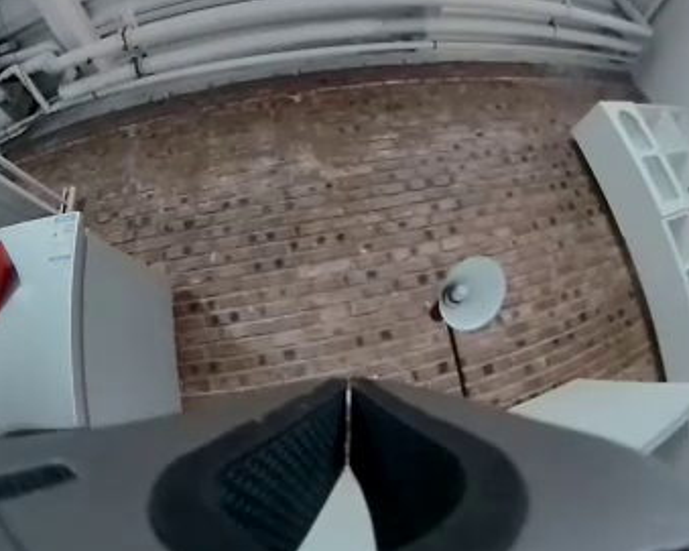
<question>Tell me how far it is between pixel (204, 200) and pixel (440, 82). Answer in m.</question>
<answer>1.39</answer>
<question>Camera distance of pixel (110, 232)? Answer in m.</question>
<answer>1.18</answer>
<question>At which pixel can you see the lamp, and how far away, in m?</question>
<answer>(464, 299), 0.58 meters</answer>
